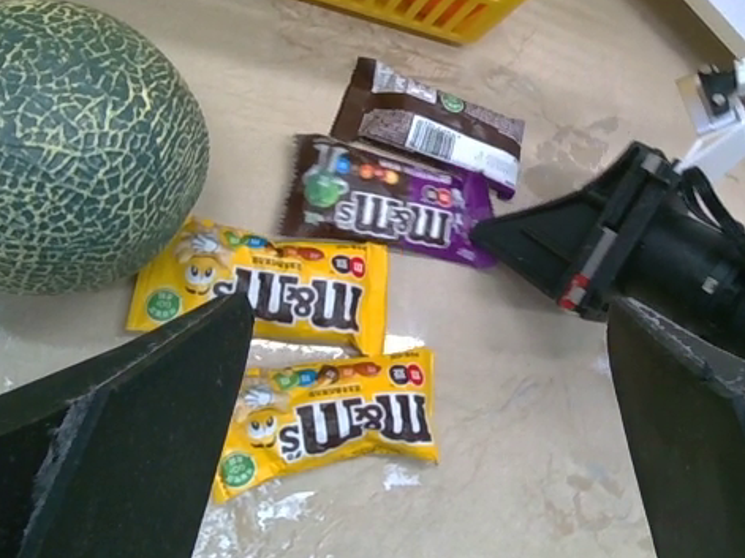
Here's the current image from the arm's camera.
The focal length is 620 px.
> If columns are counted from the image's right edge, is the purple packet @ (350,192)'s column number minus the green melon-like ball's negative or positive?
negative
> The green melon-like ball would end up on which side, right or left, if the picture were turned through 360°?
left
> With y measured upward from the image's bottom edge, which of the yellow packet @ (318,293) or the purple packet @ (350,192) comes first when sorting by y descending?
the purple packet
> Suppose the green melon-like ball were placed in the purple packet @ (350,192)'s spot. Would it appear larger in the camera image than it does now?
no
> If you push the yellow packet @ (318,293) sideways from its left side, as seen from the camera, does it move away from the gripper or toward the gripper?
toward the gripper
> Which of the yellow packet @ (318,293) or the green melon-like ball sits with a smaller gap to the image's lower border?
the yellow packet
